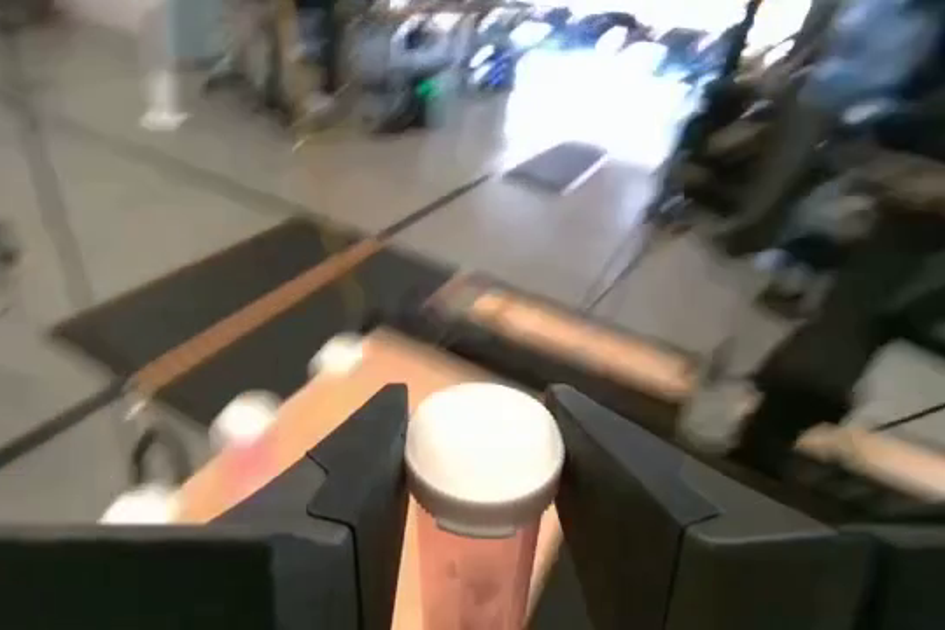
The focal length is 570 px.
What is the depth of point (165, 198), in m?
2.945
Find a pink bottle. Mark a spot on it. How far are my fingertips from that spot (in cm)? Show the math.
Where the fingertips would meet: at (475, 419), depth ≈ 11.0 cm
Pink bottle: at (485, 452), depth ≈ 8.6 cm
Ahead = object depth - fingertip depth = 8.6 - 11.0 = -2.4 cm
Right of the fingertips ≈ -0.1 cm
Down from the fingertips ≈ 0.1 cm
Total distance = sqrt(ahead^2 + right^2 + down^2) = sqrt((-2.4)^2 + (-0.1)^2 + 0.1^2) = 2.4 cm
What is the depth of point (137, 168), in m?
3.220
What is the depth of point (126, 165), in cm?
322.4
